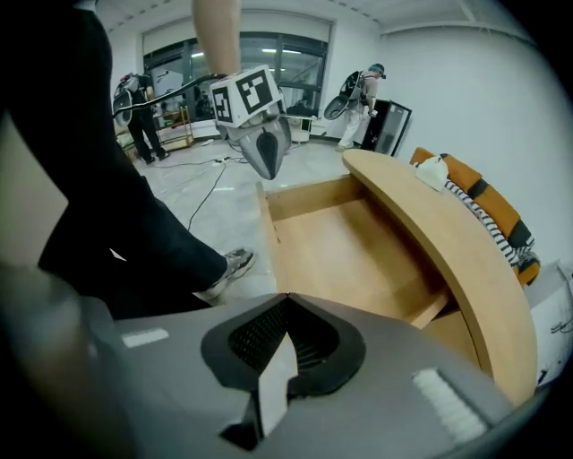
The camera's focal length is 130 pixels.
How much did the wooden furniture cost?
Can't tell from the photo.
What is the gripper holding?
The gripper doesn't appear to be holding anything.
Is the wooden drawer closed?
No, it's open.
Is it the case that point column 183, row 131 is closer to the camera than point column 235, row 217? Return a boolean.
False
